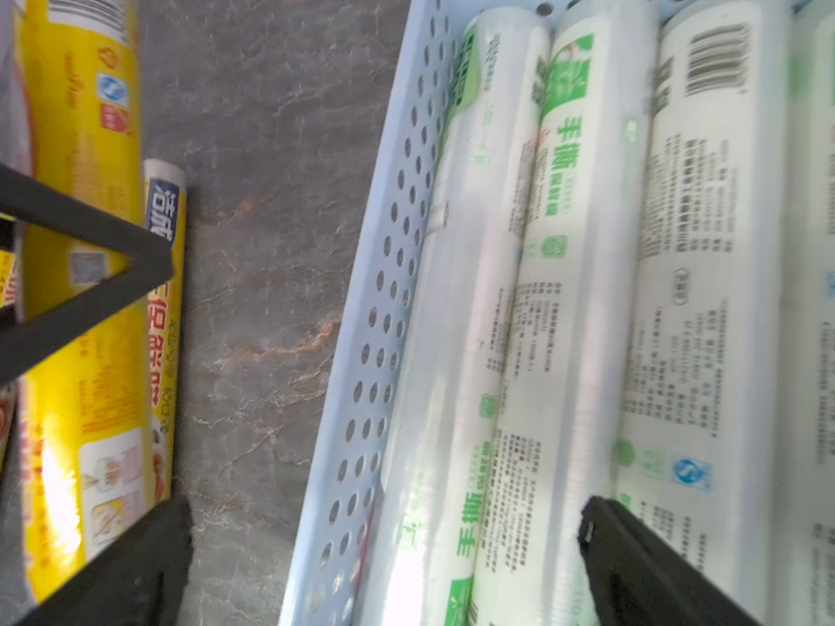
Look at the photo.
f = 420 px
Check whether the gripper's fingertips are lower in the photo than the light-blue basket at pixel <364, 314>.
yes

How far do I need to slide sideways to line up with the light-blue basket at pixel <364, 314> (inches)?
0.3 inches left

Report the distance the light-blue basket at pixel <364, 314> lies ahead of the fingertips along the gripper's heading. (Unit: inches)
3.4 inches

